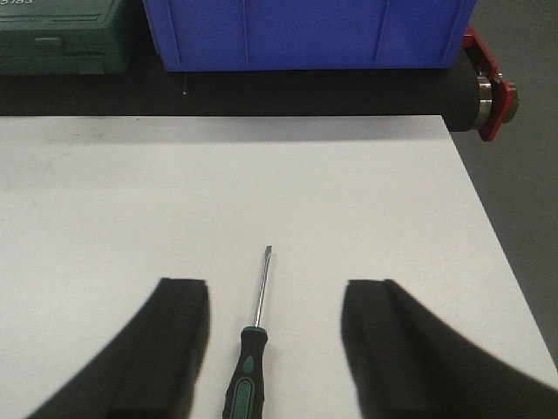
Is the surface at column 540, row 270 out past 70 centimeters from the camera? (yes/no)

yes

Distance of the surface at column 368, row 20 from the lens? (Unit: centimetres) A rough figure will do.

I'd estimate 59 centimeters.

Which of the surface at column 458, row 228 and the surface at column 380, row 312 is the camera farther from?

Probably the surface at column 458, row 228.

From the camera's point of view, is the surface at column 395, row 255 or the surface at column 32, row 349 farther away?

It's the surface at column 395, row 255.

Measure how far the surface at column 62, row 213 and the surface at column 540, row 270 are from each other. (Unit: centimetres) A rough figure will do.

Around 133 centimeters.

